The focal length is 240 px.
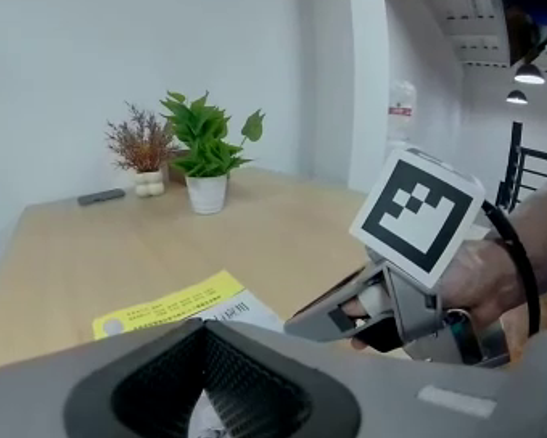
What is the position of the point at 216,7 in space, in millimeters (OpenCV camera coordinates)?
(-189, -925, 824)

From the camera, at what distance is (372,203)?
0.554ft

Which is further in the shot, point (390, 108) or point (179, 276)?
point (390, 108)

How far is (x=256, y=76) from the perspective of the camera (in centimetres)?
108.3

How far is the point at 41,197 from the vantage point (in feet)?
1.875

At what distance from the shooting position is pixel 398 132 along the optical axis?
1.893 metres

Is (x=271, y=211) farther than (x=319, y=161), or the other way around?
(x=319, y=161)

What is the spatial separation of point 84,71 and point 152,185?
1.571 feet

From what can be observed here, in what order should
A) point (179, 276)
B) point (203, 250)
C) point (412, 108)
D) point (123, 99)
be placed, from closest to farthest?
1. point (179, 276)
2. point (203, 250)
3. point (123, 99)
4. point (412, 108)

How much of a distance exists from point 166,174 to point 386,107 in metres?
1.544

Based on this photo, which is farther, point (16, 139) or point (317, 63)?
point (317, 63)

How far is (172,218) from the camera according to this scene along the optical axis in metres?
0.551

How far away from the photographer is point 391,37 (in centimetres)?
213.4

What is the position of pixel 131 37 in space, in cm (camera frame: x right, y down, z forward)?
(-47.1, -66.4, 63.2)

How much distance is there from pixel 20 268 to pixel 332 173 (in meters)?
1.507

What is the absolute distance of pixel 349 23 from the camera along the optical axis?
1149 mm

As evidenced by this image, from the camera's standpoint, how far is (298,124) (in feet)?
4.532

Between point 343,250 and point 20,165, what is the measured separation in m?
0.961

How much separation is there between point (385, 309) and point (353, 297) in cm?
2.7

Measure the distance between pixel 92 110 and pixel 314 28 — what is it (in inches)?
52.99

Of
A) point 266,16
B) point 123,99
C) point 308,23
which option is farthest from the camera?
point 308,23

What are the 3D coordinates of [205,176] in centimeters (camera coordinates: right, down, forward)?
(-16.0, -10.2, 55.5)

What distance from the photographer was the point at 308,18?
122.6 centimetres
